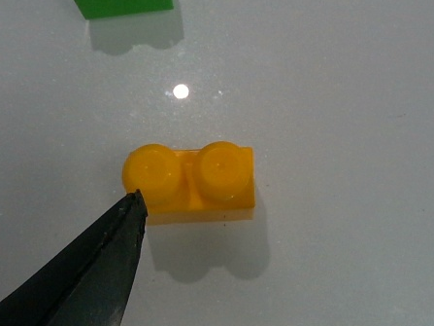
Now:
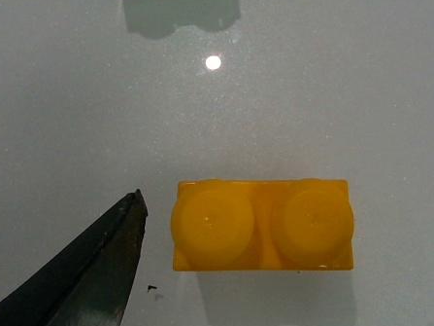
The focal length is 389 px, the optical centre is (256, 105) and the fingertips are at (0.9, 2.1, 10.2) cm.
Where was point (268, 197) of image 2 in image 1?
[193, 158]
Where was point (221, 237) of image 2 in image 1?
[157, 181]
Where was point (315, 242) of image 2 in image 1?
[220, 180]
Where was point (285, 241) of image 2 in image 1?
[201, 183]
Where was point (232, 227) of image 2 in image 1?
[163, 173]
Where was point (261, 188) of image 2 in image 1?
[190, 154]
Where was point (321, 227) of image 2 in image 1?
[226, 171]
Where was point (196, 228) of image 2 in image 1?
[139, 174]
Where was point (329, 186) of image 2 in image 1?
[237, 149]
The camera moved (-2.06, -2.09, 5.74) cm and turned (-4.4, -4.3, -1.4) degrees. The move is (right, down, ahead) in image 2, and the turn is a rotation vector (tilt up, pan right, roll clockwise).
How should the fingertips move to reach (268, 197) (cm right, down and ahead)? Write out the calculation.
Same point in image 1: (193, 158)
Lens distortion: small
Corrected for the turn = (193, 158) rotated by (4.4, 4.3, 1.4) degrees = (222, 126)
Shift in y = 126 − 197 = -71 px
Pixels from centre = 126 − 105 = 21 px
Depth = (focal length × move down − pixels from centre × move ahead) ÷ shift = (389 × (-2.09) − 21 × 5.74) ÷ (-71) = (-813.01 − 120.54) ÷ (-71) = -933.55 ÷ (-71) = 13.1 cm
Right of the camera = (x − centre x) × depth ÷ focal length = (268 − 256) × 13.1 ÷ 389 = 0.4 cm
Down from the camera = (y − centre y) × depth ÷ focal length = (197 − 105) × 13.1 ÷ 389 = 3.1 cm
Offset = (right, down, depth) − fingertips = (0.4, 3.1, 13.1) − (0.9, 2.1, 10.2) = (-0.5, 1.0, 2.9) cm
Between the fingers? no
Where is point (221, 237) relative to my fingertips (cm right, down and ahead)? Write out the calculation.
Same point in image 1: (157, 181)
Lens distortion: small
Corrected for the turn = (157, 181) rotated by (4.4, 4.3, 1.4) degrees = (187, 147)
Shift in y = 147 − 237 = -90 px
Pixels from centre = 147 − 105 = 42 px
Depth = (focal length × move down − pixels from centre × move ahead) ÷ shift = (389 × (-2.09) − 42 × 5.74) ÷ (-90) = (-813.01 − 241.08) ÷ (-90) = -1054.09 ÷ (-90) = 11.7 cm
Right of the camera = (x − centre x) × depth ÷ focal length = (221 − 256) × 11.7 ÷ 389 = -1.1 cm
Down from the camera = (y − centre y) × depth ÷ focal length = (237 − 105) × 11.7 ÷ 389 = 4.0 cm
Offset = (right, down, depth) − fingertips = (-1.1, 4.0, 11.7) − (0.9, 2.1, 10.2) = (-2.0, 1.9, 1.5) cm
Between the fingers? no
